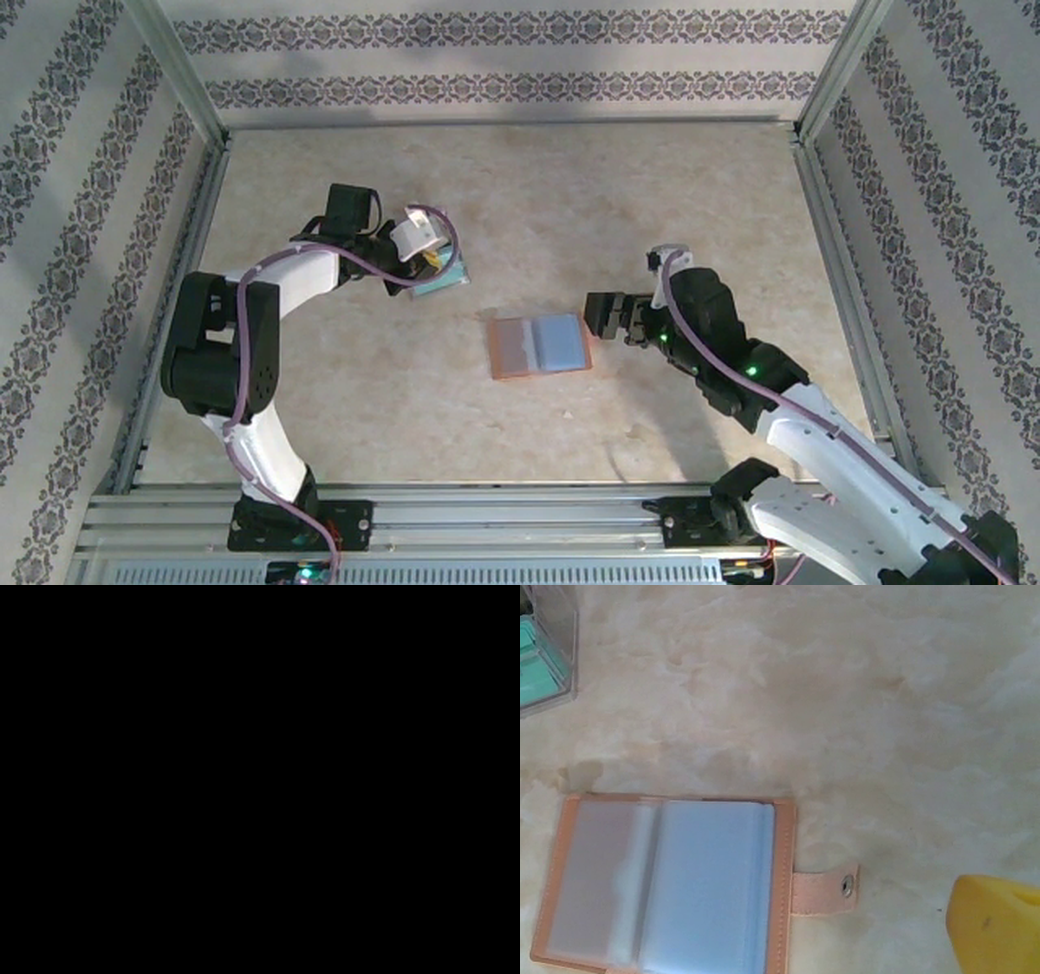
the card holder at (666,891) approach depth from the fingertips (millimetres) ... 135
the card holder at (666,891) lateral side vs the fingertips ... left
